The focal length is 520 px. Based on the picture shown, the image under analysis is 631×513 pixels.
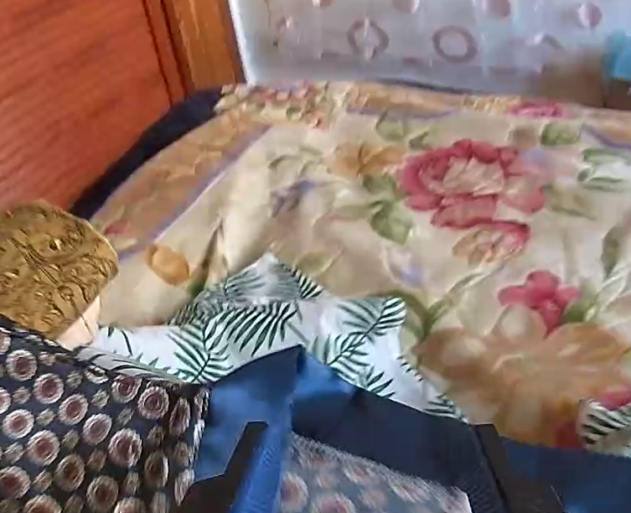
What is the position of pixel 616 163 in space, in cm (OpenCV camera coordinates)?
(49.8, -16.8, 76.5)

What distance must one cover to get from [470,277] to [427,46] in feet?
4.140

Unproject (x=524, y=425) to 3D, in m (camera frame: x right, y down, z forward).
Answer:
(0.189, 0.152, 0.430)

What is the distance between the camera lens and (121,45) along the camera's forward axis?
96.4 centimetres

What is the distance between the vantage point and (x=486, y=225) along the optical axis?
701 mm

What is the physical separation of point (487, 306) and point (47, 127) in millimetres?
804

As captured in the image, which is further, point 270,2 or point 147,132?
point 270,2

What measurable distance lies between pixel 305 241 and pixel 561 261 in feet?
1.127

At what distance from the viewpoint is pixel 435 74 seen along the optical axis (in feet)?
5.490

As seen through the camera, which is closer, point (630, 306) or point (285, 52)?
point (630, 306)

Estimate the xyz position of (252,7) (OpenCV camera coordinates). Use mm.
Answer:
(-259, -960, 1849)

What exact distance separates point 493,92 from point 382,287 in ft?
4.092

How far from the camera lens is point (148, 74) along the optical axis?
1047 millimetres

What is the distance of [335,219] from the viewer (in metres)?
0.761

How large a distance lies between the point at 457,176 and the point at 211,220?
15.39 inches

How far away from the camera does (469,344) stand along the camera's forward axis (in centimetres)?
52.8

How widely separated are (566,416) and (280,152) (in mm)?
685

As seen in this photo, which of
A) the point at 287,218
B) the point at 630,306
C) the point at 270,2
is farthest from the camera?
the point at 270,2

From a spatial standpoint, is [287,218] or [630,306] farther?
[287,218]

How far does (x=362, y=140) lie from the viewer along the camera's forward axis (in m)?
0.960

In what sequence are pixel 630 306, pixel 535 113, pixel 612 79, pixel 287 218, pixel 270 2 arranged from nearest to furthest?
pixel 630 306, pixel 287 218, pixel 535 113, pixel 612 79, pixel 270 2

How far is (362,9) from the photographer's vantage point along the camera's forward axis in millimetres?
1654

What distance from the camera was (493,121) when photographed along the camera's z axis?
931 mm
